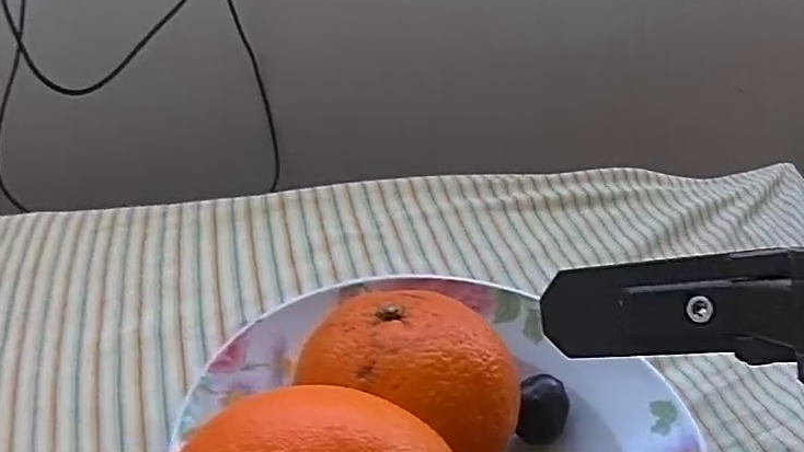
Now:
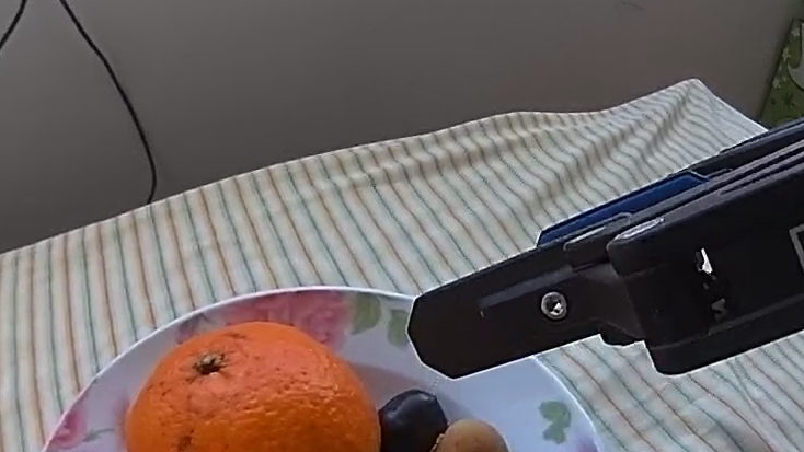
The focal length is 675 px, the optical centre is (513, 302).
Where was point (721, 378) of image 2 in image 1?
[794, 415]
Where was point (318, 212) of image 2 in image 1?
[454, 224]
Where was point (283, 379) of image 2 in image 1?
[457, 334]
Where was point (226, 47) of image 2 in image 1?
[368, 66]
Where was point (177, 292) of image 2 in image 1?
[323, 267]
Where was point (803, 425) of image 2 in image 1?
out of view
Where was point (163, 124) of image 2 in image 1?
[297, 125]
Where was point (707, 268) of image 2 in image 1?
moved
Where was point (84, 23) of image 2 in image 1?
[242, 16]
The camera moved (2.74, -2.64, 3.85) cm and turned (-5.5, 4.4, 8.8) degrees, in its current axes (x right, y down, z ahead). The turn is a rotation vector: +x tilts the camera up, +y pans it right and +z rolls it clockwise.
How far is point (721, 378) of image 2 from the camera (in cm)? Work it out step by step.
Same point in image 1: (794, 415)
Lens distortion: too large to triangulate
Depth by eye ≈ 27.0 cm
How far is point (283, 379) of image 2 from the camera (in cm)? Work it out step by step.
Same point in image 1: (457, 334)
Lens distortion: too large to triangulate
Depth by eye ≈ 16.9 cm
